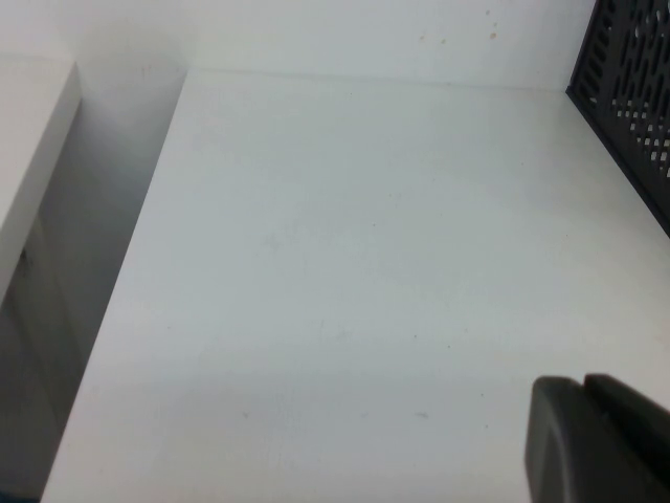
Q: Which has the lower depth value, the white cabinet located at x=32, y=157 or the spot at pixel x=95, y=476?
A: The spot at pixel x=95, y=476 is closer.
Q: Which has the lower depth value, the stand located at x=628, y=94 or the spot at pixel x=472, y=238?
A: The spot at pixel x=472, y=238 is closer.
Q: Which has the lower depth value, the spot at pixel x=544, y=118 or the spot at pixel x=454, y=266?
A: The spot at pixel x=454, y=266 is closer.
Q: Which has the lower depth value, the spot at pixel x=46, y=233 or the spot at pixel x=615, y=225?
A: The spot at pixel x=615, y=225 is closer.
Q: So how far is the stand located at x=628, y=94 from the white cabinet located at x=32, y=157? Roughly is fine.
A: My estimate is 0.44 m.
